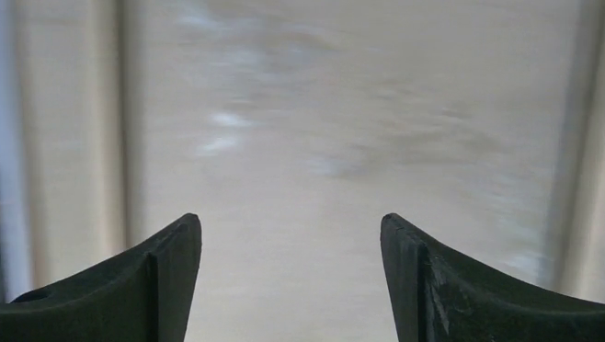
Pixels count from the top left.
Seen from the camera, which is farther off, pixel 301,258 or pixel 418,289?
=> Pixel 301,258
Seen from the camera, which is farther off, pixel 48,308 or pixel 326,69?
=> Pixel 326,69
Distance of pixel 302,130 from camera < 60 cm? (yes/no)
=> Yes
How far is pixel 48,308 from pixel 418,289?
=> ~8.4 cm
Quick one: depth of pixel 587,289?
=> ~26.6 cm
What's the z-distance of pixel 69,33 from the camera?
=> ~28.8 cm
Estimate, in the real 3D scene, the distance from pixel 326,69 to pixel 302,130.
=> ~4.4 cm
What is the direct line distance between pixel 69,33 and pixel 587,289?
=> ~40.4 cm
